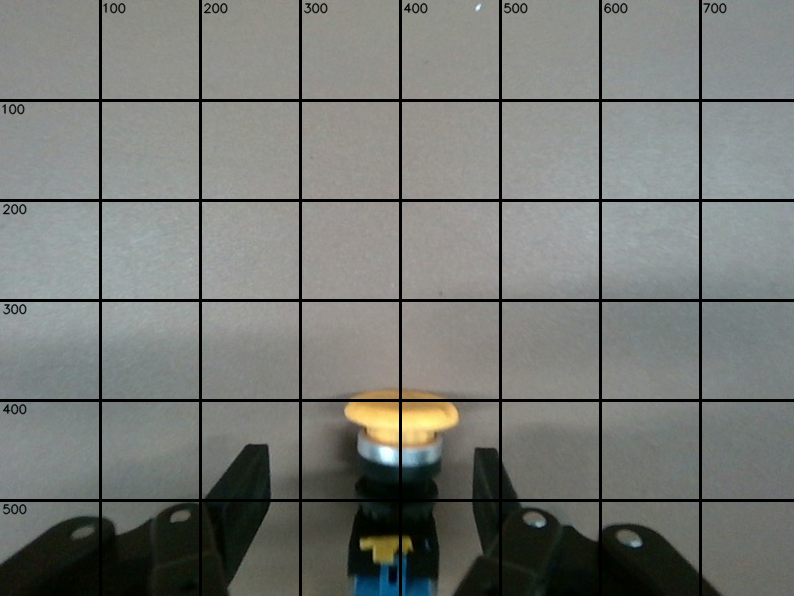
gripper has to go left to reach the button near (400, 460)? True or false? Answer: False.
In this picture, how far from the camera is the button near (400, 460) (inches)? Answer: About 6.0 in.
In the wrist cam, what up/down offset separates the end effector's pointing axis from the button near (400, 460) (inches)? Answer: 0.5 in up.
